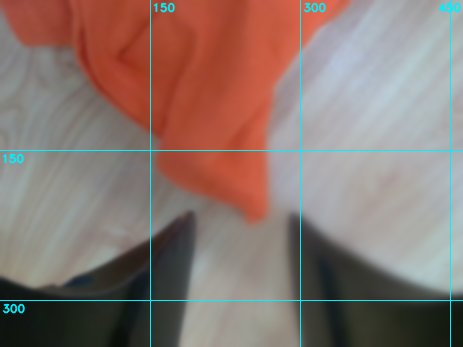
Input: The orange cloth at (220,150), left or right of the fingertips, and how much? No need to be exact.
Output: Left 12 mm.
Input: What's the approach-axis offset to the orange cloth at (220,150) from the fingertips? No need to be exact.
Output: 44 mm.
